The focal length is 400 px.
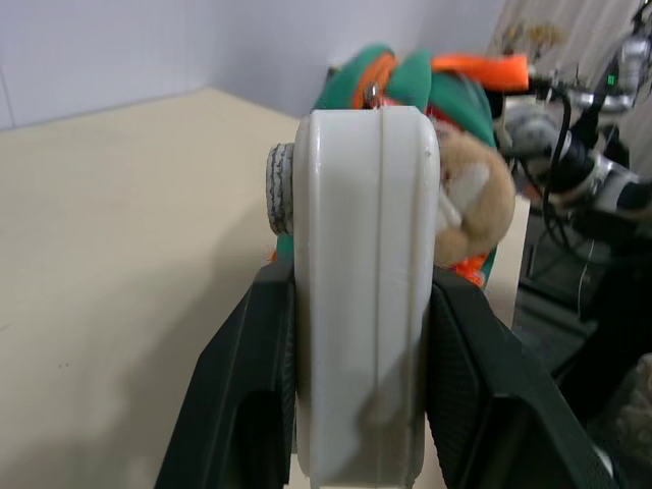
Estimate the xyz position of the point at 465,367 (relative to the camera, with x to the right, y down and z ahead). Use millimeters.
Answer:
(22, 19, 62)

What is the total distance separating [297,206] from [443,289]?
0.106 ft

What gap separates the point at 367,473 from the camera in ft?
0.264

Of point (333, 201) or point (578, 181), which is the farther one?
point (578, 181)

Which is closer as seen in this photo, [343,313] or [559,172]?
[343,313]

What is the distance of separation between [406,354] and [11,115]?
74.7cm

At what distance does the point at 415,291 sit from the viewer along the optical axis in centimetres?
7.4

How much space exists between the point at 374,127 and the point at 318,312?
0.036 m

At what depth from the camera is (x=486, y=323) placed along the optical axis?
2.66 inches

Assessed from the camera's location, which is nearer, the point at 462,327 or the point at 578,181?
the point at 462,327

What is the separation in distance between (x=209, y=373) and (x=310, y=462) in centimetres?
3.3

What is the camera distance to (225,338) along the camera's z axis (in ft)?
0.220

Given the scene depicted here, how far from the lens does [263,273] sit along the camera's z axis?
3.37 inches

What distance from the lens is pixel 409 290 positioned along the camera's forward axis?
0.242ft

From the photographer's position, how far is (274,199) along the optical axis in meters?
0.086

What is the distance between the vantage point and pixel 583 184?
399 mm

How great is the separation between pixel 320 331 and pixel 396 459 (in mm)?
31

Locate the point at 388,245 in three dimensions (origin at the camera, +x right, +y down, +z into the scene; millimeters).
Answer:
(11, 0, 74)

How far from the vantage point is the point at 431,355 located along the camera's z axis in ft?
0.254

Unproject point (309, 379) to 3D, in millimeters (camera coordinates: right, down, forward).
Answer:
(-3, 26, 77)

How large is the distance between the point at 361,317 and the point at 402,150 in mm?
32
